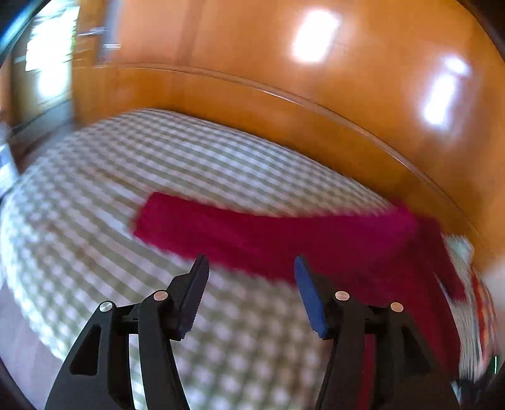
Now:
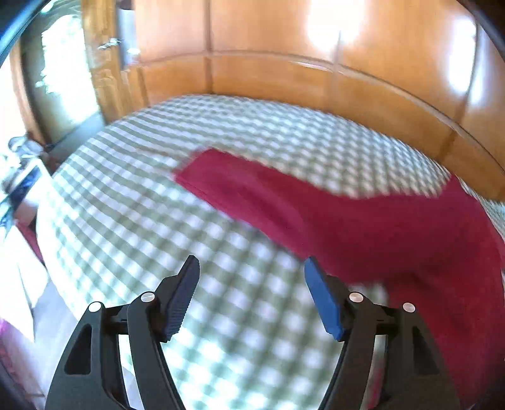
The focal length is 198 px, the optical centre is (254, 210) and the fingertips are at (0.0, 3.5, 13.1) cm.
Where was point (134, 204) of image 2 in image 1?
[91, 238]
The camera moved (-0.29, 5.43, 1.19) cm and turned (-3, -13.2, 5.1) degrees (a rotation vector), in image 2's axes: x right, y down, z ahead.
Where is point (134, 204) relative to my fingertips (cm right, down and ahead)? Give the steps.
Match in image 1: (91, 238)
Lens distortion: too large to triangulate
Estimated depth ≈ 24.4 cm
Right of the camera ≈ -17.1 cm
Down from the camera ≈ -0.9 cm
From the fingertips = (right, down, depth) - fingertips = (-17.1, -0.9, 24.4) - (0.0, 3.5, 13.1) = (-17.1, -4.4, 11.3) cm
Would closing now pinch that exact spot? no
